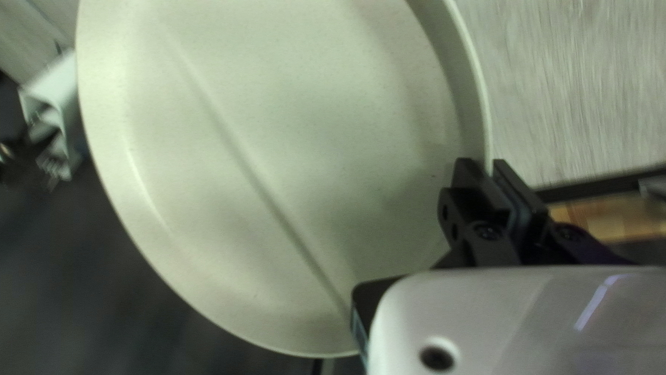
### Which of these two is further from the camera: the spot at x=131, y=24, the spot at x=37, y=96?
The farther one is the spot at x=37, y=96.

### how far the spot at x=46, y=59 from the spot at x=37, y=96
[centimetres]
I'd say 14.3 centimetres.

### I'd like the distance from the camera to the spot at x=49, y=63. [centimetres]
Looks like 52.2 centimetres.

